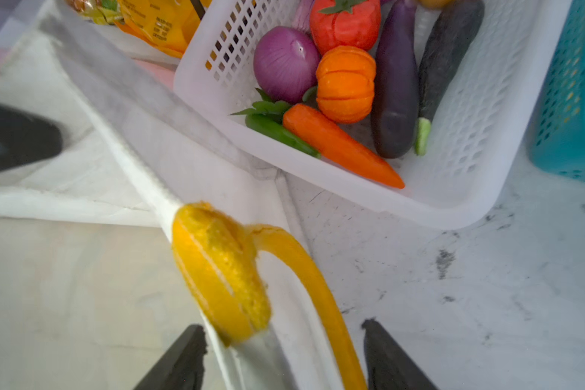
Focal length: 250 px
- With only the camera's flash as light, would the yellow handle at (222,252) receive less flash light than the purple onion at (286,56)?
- no
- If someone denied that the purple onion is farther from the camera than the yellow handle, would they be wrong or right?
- wrong
